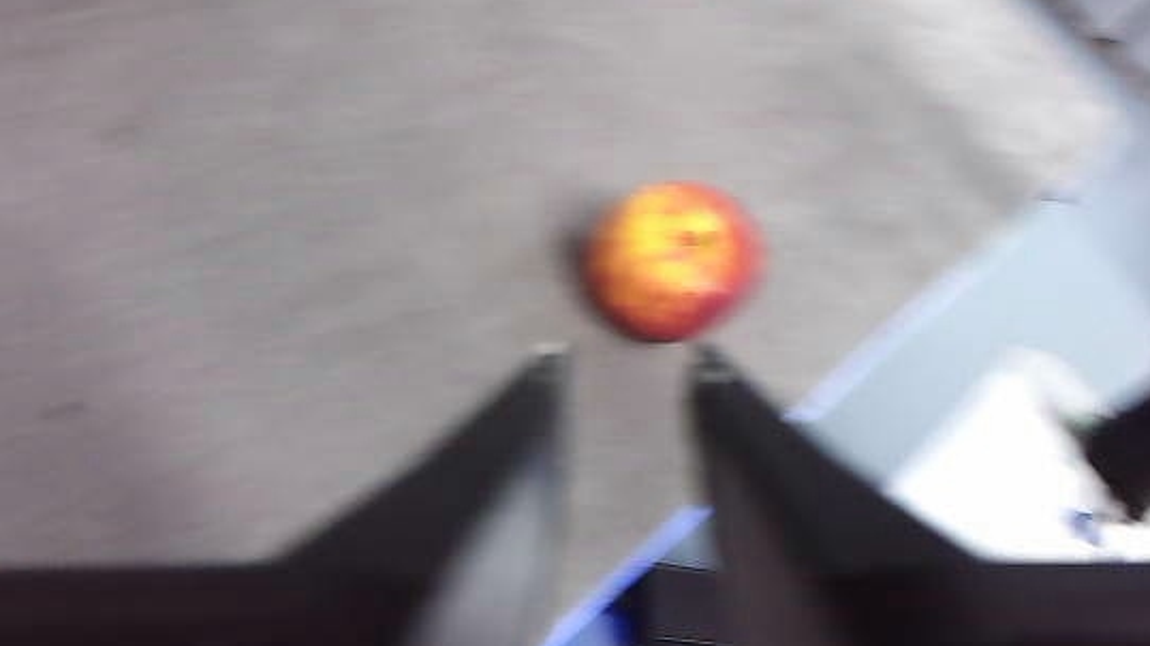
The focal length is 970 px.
- the apple at pixel 672,255 span across: 79 mm.
